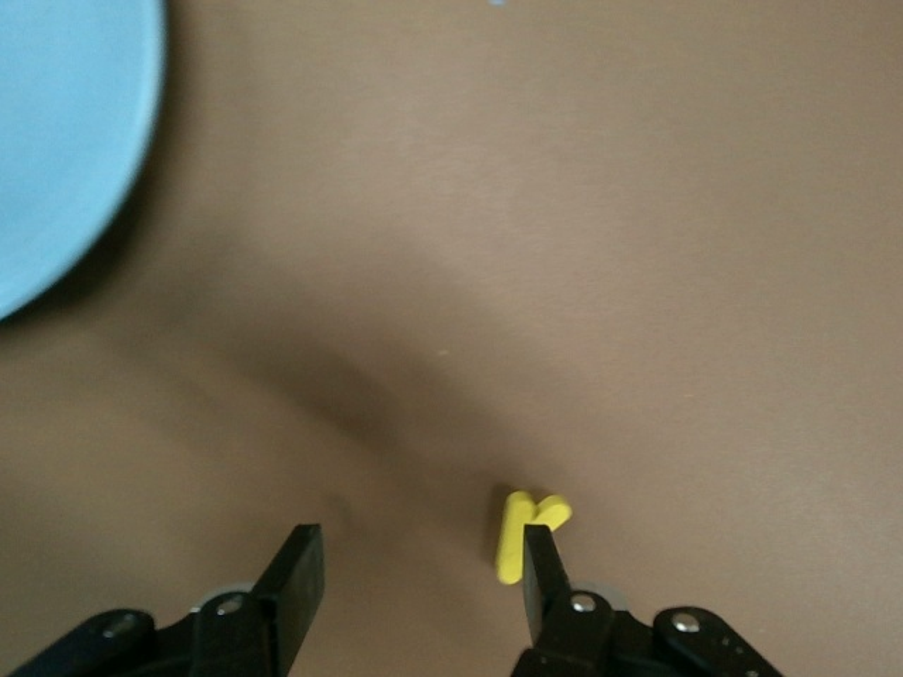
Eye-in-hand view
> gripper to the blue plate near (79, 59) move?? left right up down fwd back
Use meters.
left 0.104 m, up 0.148 m, forward 0.014 m
